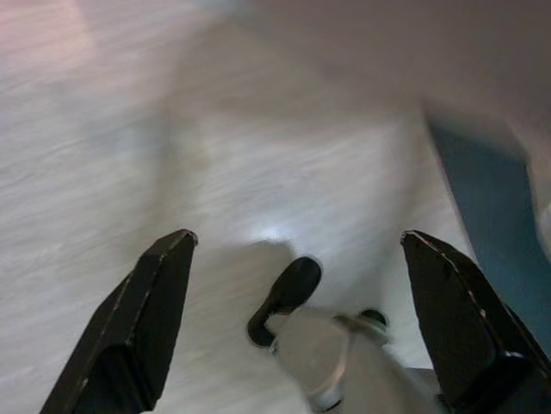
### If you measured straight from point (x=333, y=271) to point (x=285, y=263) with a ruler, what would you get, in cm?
8.7 cm.

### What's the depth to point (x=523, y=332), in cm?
6.9 cm.

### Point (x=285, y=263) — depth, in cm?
61.3 cm.

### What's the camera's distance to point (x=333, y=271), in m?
0.622 m.

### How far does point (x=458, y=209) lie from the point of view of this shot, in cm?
67.0 cm.

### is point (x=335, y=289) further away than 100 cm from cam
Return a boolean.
False

